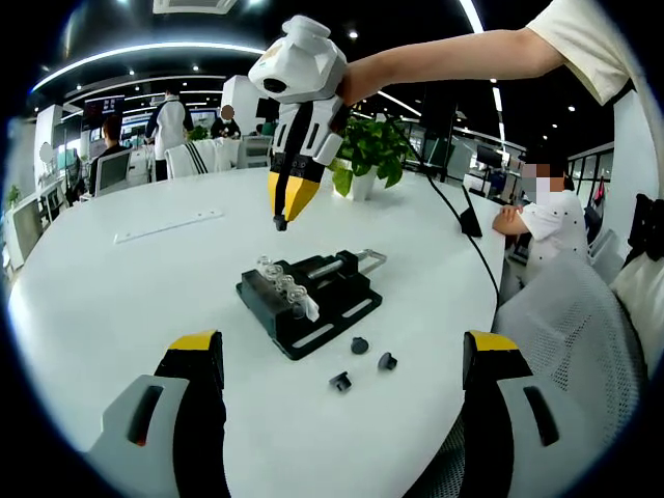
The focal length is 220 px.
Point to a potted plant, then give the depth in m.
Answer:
(367,156), 0.644 m

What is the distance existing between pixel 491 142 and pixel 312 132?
6709 millimetres

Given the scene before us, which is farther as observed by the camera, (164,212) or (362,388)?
(164,212)

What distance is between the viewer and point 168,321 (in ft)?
0.622

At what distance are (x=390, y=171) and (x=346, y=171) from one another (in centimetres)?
14.5

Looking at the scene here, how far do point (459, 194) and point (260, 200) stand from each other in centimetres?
118.4

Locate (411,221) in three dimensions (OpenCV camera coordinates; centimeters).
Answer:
(21.4, -5.6, 62.3)

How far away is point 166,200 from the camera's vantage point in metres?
0.540

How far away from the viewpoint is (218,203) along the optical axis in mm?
559

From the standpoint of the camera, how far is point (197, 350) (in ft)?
0.238

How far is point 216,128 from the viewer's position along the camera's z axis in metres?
3.217

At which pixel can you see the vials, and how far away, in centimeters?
(283, 283), 22.2 centimeters

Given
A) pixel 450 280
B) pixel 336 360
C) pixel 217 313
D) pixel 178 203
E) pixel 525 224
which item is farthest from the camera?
pixel 525 224

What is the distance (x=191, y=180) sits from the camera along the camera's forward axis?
0.799 m

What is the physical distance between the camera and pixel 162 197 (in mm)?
566

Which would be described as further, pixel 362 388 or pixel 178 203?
pixel 178 203

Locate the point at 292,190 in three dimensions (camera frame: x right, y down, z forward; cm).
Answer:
(-4.5, -4.8, 20.4)

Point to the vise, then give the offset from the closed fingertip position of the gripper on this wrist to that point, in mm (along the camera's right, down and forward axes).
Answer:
(332, 296), offset (-11, 9, 143)

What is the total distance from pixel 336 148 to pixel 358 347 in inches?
7.84

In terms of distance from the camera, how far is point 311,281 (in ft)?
0.848
